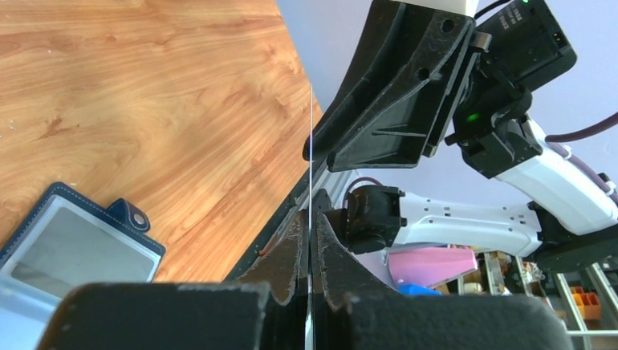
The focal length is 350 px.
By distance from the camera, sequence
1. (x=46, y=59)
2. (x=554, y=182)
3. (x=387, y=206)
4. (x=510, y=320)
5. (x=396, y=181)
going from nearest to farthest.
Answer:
(x=510, y=320)
(x=46, y=59)
(x=554, y=182)
(x=387, y=206)
(x=396, y=181)

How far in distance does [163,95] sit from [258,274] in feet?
1.09

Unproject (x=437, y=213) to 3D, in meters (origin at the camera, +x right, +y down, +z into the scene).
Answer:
(0.177, 0.052, 0.474)

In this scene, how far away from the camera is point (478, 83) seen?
0.983 ft

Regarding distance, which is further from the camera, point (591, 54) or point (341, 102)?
point (591, 54)

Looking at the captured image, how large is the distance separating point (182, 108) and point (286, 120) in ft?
0.75

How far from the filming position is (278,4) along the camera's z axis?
694 mm

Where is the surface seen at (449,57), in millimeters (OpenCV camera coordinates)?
(86, -72, 212)

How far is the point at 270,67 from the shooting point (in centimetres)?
58.1

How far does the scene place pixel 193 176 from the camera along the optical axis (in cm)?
37.3

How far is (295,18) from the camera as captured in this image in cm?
70.1

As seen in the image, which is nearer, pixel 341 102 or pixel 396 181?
pixel 341 102

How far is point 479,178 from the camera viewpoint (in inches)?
29.61

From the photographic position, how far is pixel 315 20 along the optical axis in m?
0.69

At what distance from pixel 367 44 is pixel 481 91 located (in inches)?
5.37

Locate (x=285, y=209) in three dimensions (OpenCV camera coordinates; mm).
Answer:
(-35, 52, 518)

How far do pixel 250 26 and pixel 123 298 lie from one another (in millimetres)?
581

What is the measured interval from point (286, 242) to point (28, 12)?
0.30m

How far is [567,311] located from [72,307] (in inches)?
204.69

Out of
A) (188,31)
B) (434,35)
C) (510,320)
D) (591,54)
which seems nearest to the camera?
(510,320)

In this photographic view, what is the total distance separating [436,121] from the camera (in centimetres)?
23.9

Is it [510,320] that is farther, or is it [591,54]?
[591,54]

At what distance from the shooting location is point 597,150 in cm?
65.5
